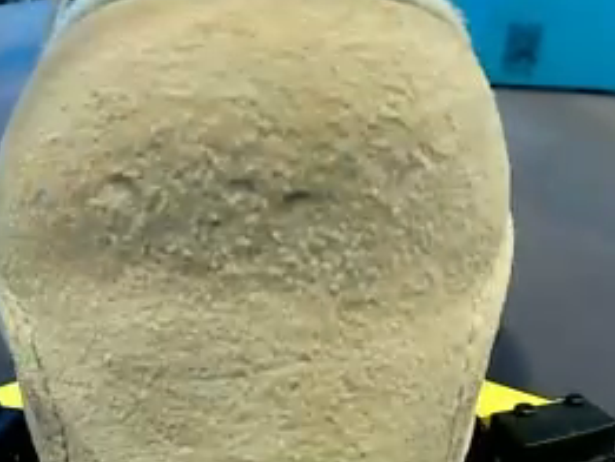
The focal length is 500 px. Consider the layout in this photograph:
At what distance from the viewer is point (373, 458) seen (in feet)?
0.197

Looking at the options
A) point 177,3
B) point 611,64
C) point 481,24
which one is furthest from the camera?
point 611,64

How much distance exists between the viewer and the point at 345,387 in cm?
5.8

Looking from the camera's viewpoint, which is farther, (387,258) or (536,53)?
(536,53)

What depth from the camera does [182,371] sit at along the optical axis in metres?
0.055

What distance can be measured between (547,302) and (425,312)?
0.149 meters

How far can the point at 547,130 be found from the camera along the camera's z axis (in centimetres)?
33.5

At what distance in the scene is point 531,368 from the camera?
0.509 ft

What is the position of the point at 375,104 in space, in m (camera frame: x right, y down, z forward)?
(0.008, -0.014, 0.053)

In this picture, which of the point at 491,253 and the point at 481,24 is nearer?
the point at 491,253

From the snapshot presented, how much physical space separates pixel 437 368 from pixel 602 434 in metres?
0.039

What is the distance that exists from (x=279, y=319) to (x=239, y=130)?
0.070 feet

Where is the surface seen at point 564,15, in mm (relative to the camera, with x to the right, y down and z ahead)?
(242, -191, 383)

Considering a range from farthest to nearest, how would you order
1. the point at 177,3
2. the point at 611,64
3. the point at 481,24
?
the point at 611,64 > the point at 481,24 > the point at 177,3

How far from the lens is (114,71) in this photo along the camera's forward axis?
0.051 metres

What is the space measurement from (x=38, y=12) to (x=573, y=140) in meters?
0.755

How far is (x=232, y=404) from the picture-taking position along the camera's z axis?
2.20 inches

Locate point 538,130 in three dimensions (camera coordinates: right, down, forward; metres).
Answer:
(0.172, -0.070, 0.334)

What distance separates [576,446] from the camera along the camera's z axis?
2.71 inches

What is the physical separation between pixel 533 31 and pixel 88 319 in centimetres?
44.5

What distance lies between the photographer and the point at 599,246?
0.217 meters

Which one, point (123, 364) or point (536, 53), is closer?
point (123, 364)
